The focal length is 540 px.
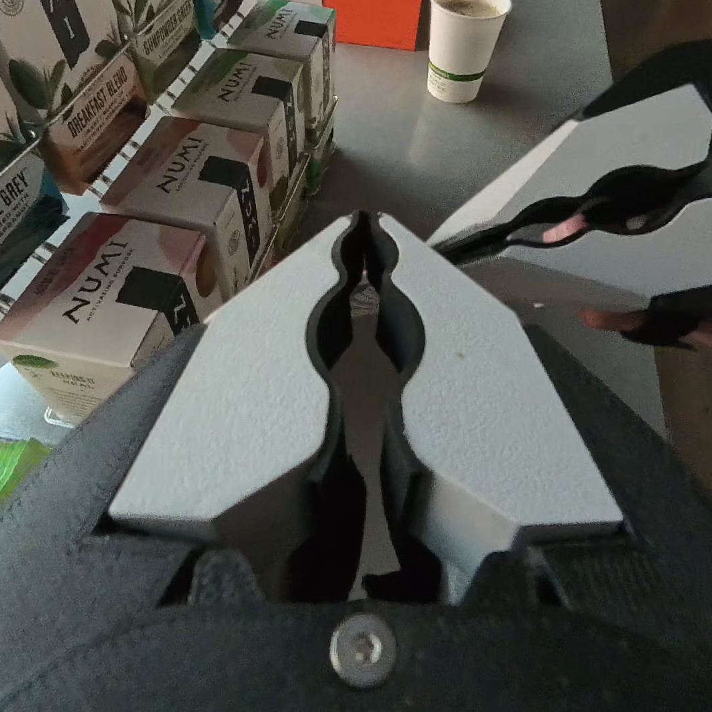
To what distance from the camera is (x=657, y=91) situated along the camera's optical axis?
151 millimetres

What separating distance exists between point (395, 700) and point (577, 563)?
0.083 feet

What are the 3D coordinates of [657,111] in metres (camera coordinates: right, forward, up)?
(0.091, 0.150, 0.075)

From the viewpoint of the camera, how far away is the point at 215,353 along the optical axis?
0.090 m

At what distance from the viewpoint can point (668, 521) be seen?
6.7cm

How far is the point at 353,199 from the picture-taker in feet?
1.668

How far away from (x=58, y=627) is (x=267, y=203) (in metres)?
0.337

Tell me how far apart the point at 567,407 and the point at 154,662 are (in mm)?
59

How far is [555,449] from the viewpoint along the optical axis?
0.074 meters

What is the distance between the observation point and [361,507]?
14.22 inches

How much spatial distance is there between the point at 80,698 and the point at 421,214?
49.1 centimetres

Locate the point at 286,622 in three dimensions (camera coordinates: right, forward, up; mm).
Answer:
(-6, 56, -24)

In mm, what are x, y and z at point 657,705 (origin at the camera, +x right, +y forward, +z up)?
(26, 50, -29)

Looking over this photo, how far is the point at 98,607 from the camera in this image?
6.1 centimetres

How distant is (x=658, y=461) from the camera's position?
0.073 metres

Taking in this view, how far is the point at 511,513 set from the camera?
0.068m
